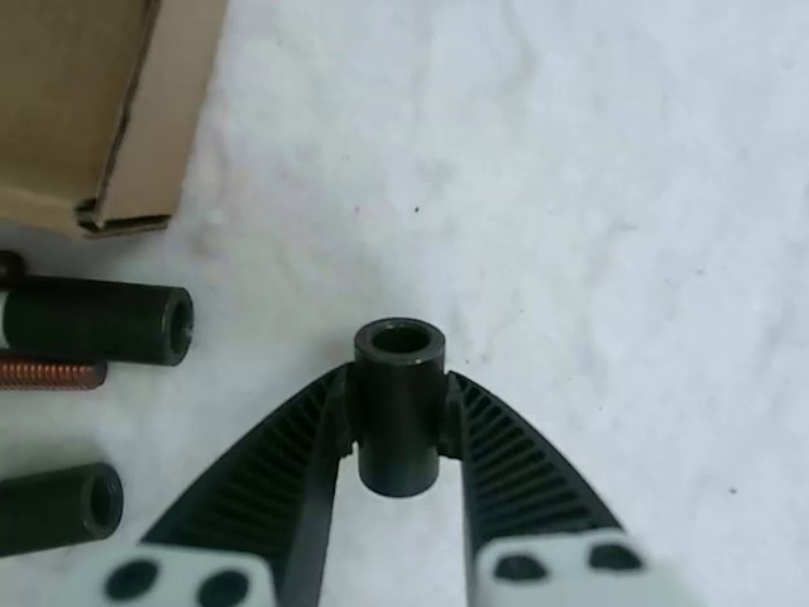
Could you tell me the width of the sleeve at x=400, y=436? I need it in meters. 0.018
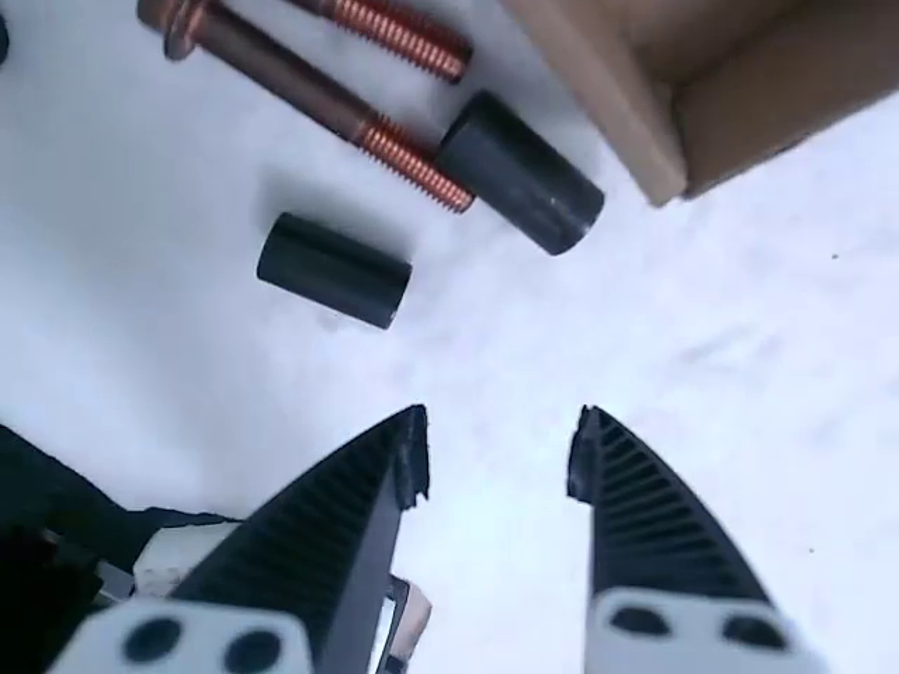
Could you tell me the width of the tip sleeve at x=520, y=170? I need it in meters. 0.017
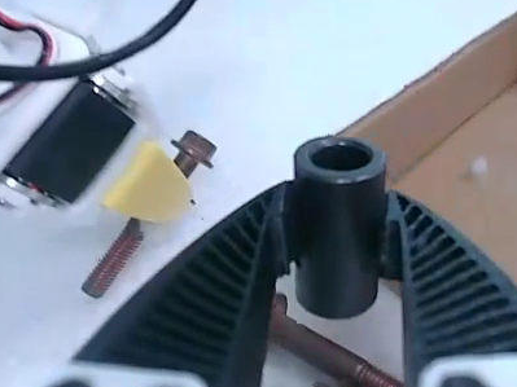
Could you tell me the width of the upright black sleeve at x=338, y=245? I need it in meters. 0.021
